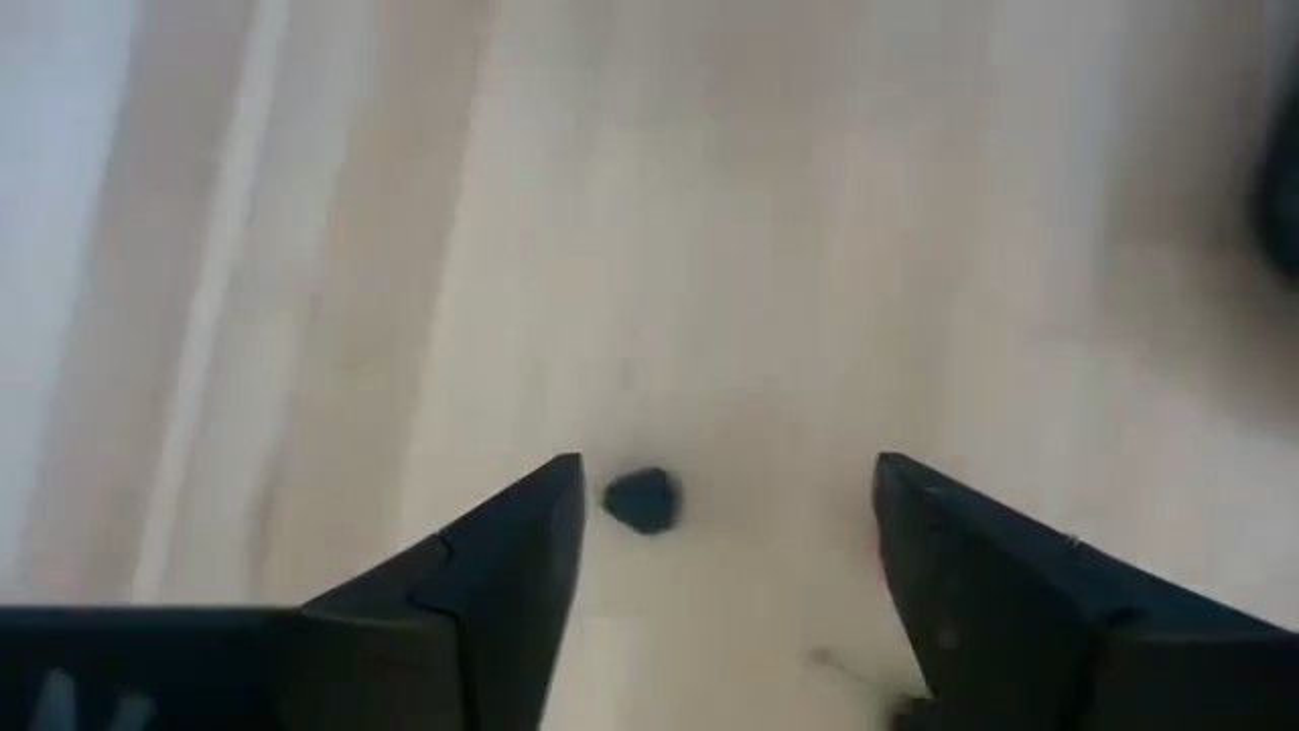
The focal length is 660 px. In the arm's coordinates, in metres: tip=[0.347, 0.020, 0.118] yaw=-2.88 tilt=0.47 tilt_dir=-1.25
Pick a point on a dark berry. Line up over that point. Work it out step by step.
Dark berry: at (644, 500)
Spot straight below the gripper: (696, 469)
Gap right in the image ~ -0.018 m
Gap up in the image ~ -0.011 m
Image right, in the arm's axes = (cos(yaw), sin(yaw)) = (cos(-2.88), sin(-2.88)) = (-0.966, -0.259)
Image up, in the arm's axes = (-sin(yaw), cos(yaw)) = (0.259, -0.966)
Move = gap right * image right + gap up * image up = -0.018 * (-0.966, -0.259) + (-0.011) * (0.259, -0.966) = (0.015, 0.015) m
Target = tip + move = (0.347, 0.020) + (0.015, 0.015) = (0.362, 0.035) m
Distance to move = sqrt(0.015**2 + 0.015**2) = 0.021 m
Lined up to begin with (within 0.02 m)? 0.021 >= 0.02, so no
